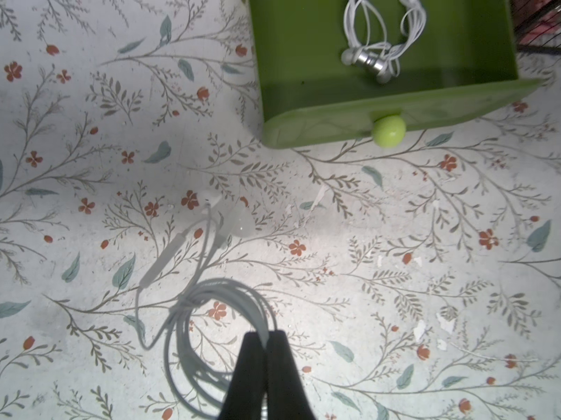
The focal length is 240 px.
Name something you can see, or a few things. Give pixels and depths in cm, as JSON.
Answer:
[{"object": "tabletop", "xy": [399, 254], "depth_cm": 22.5}, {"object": "white earphone coil", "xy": [216, 319], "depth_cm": 20.4}, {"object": "open drawer", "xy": [326, 113], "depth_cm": 15.7}]

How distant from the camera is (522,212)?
241mm

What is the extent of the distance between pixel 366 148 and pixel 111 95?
241mm

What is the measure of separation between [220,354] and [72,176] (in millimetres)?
198

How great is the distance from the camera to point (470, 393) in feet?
0.73

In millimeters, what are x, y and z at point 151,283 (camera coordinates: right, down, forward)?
(-114, 61, 199)

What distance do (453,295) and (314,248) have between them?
0.13 meters

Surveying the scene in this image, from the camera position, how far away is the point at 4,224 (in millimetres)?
188

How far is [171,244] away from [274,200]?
0.325 feet

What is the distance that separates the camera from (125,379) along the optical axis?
193 millimetres

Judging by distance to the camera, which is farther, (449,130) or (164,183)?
(449,130)

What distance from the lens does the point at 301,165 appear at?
22.0 cm

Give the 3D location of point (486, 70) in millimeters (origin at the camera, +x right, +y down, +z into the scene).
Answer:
(169, -109, 210)

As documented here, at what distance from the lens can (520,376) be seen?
0.753ft

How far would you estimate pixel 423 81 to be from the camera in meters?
0.23

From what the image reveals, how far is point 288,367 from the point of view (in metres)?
0.07
